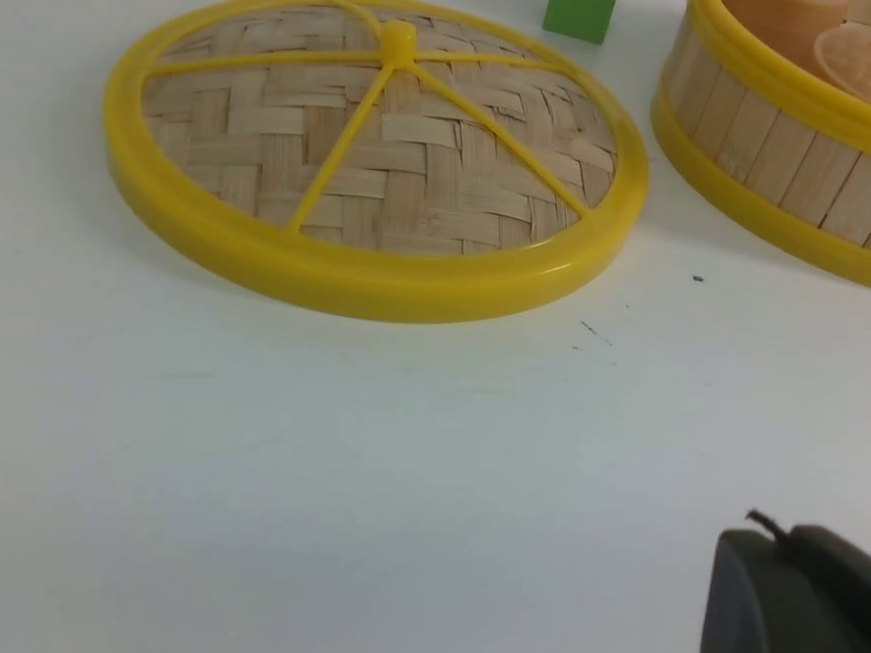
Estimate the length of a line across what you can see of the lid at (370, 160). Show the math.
Actual size ≈ 20.3 cm
Edges: (138, 160), (645, 160)
Size in pixels = 645 - 138 = 507 px
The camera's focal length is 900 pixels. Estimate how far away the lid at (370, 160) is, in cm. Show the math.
Distance from the camera = focal length × actual size / size in pixels = 900 × 20.3 / 507 = 36.0 cm
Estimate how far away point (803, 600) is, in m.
0.10
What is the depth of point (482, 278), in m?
0.30
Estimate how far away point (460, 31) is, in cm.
40.8
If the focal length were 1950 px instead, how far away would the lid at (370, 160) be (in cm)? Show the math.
Distance from the camera = focal length × actual size / size in pixels = 1950 × 20.3 / 507 = 78.1 cm
